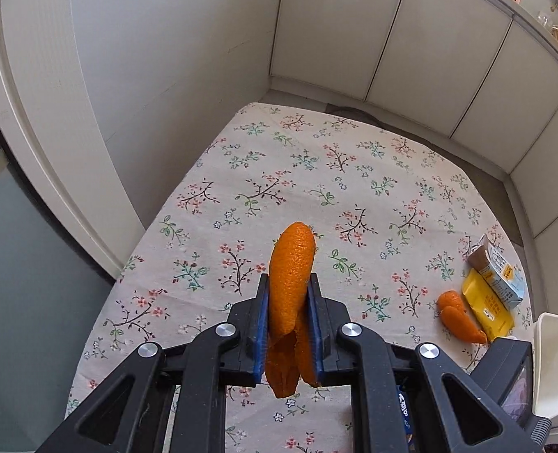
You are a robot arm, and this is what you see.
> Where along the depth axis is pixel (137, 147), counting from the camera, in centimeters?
That's 37.8 cm.
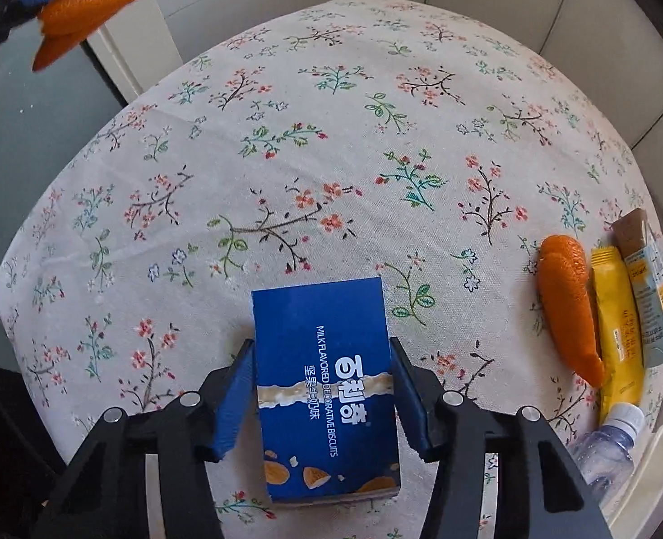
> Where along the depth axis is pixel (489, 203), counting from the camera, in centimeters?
That's 14.5 cm.
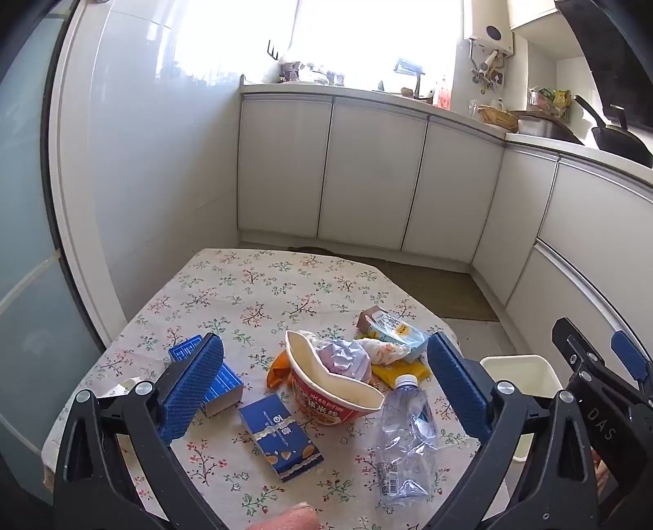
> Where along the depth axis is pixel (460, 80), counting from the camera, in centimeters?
That's 111.4 cm.
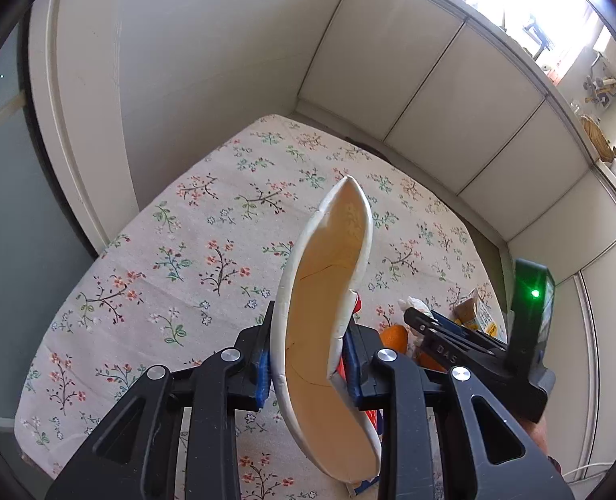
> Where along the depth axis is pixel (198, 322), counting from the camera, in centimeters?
That's 20.3 cm.
